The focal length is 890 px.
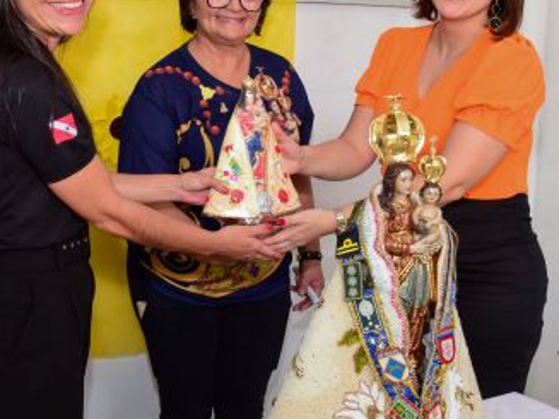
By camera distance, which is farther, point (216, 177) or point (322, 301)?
point (216, 177)

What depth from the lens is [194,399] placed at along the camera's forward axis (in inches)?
83.7

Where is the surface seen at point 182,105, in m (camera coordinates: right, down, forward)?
(-0.23, -0.24, 2.03)

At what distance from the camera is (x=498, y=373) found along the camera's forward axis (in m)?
1.89

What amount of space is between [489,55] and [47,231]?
0.94m

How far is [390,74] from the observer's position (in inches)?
79.2

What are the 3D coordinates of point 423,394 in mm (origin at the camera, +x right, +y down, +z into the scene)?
(187, 240, 1190)

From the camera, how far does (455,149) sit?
173cm

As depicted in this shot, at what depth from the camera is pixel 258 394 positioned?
222 centimetres

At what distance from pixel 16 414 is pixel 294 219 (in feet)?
2.05

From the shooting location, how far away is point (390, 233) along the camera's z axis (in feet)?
3.95

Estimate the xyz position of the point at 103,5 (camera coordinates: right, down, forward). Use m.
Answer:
(-0.49, -0.56, 2.40)

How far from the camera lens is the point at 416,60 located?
1972 mm

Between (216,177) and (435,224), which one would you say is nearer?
(435,224)

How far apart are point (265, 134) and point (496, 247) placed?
59cm

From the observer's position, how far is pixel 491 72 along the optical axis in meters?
1.76

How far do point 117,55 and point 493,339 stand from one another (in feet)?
4.18

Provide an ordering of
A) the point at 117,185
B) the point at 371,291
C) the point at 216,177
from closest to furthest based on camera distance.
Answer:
the point at 371,291
the point at 216,177
the point at 117,185

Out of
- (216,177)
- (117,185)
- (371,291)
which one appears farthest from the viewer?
(117,185)

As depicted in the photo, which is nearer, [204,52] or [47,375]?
[47,375]

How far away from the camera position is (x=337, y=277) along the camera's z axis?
1.19 m

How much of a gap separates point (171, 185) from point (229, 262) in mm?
285

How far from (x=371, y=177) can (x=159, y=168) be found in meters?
1.17
